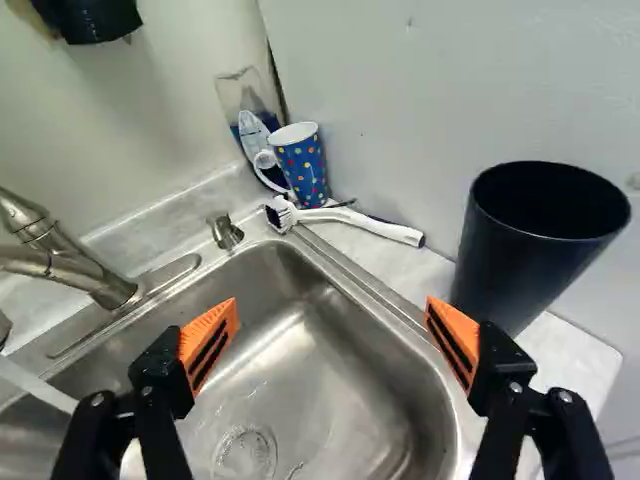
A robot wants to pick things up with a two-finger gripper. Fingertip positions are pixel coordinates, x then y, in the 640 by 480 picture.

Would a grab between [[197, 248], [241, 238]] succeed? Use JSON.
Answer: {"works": false, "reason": "misses"}

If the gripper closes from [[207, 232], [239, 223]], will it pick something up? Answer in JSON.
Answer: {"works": true}

